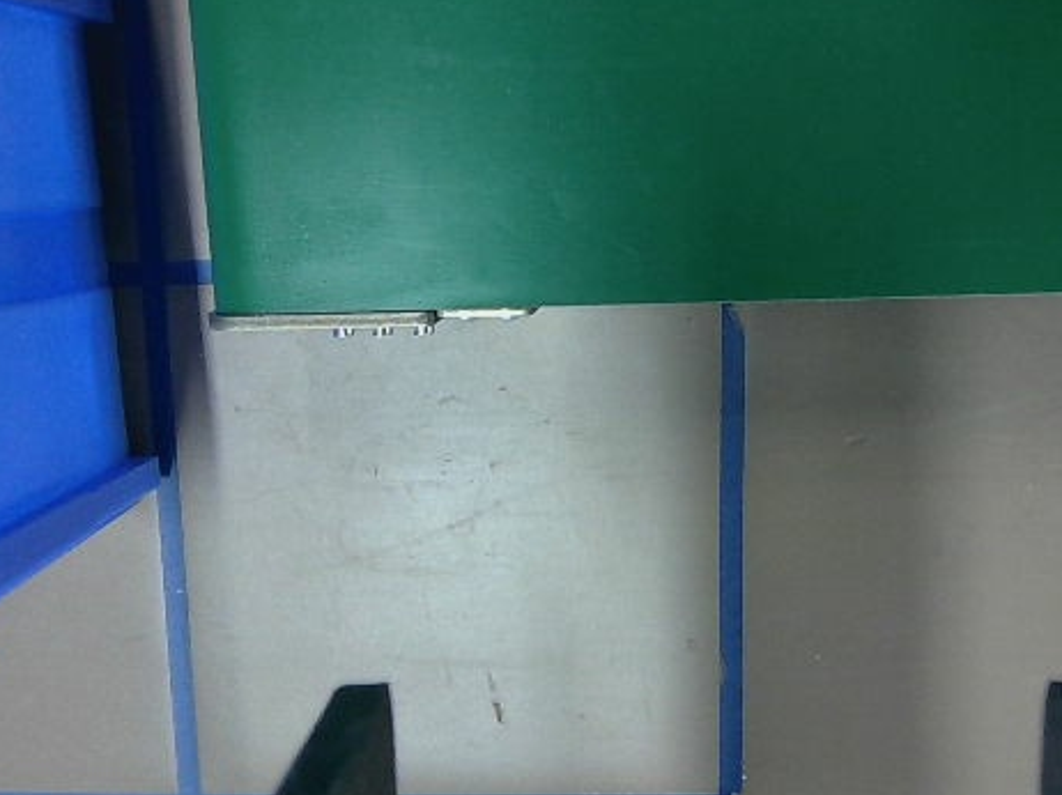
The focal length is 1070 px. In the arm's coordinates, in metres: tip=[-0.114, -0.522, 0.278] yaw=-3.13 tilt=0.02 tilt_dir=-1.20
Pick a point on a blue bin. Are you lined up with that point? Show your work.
Blue bin: pixel (19, 467)
Where the gripper would land: (685, 394)
Gap right in the image ≈ -0.231 m
Gap up in the image ≈ -0.008 m
Image right, in the arm's axes = (cos(yaw), sin(yaw)) = (cos(-3.13), sin(-3.13)) = (-1.000, -0.012)
Image up, in the arm's axes = (-sin(yaw), cos(yaw)) = (0.012, -1.000)
Move = gap right × image right + gap up × image up = -0.231 × (-1.000, -0.012) + (-0.008) × (0.012, -1.000) = (0.231, 0.011) m
Target = tip + move = (-0.114, -0.522) + (0.231, 0.011) = (0.117, -0.511) m
Distance to move = √(0.231² + 0.011²) = 0.231 m
Lined up (within 0.02 m)? 0.231 ≥ 0.02, so no
